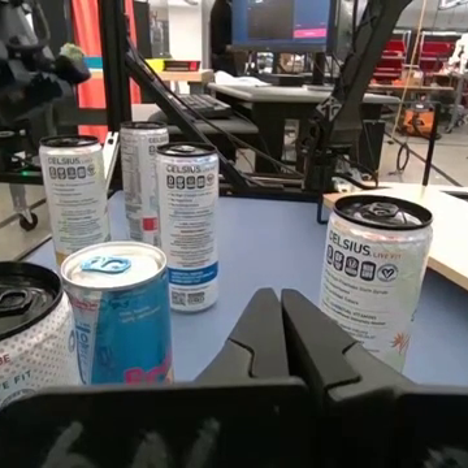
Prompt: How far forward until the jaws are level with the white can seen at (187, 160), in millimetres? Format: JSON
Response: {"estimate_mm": 261}

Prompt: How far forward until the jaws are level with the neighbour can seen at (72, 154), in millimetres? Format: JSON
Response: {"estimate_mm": 303}

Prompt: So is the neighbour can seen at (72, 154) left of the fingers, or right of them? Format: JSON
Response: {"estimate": "left"}

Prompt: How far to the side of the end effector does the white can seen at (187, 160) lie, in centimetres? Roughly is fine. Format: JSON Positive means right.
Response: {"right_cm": -6}

